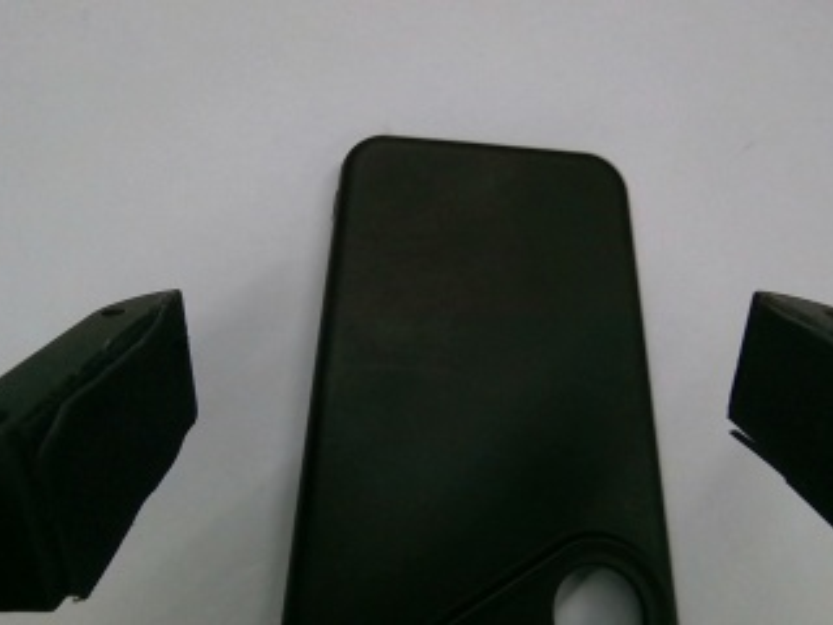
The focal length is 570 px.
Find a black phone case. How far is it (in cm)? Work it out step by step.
Pixel: (482, 475)
Opposite edges: (316, 381), (646, 381)
Apparent size = 646 - 316 = 330 px
Real size ≈ 7.6 cm
Depth = focal length · real size / apparent size = 570 · 7.6 / 330 = 13.1 cm
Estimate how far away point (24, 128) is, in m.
0.157
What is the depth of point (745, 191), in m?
0.169
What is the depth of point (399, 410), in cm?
12.5
